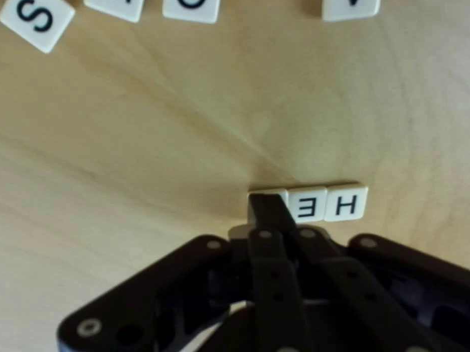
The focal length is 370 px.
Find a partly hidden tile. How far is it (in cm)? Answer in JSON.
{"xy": [119, 8], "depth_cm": 12.4}
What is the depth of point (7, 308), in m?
0.207
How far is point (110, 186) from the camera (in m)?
0.167
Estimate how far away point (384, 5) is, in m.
0.132
